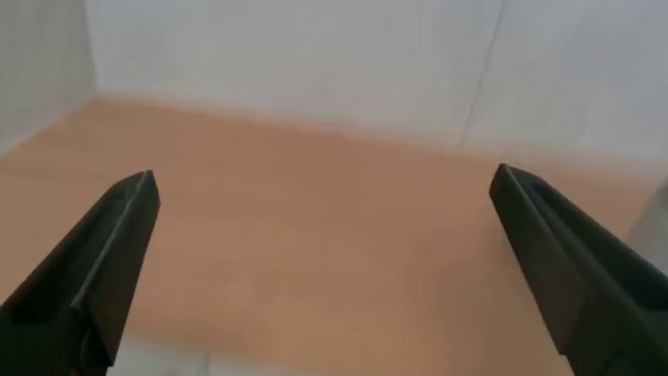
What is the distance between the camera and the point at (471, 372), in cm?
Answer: Maybe 46.7 cm.
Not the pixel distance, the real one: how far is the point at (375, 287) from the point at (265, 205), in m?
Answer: Close to 0.207 m.
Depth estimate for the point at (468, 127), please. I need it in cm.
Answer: Roughly 95.5 cm.
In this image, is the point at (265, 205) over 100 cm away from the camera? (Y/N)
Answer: N
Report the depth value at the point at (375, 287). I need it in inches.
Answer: That's 21.5 in.
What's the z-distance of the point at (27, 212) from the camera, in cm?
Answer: Somewhere near 56.7 cm.
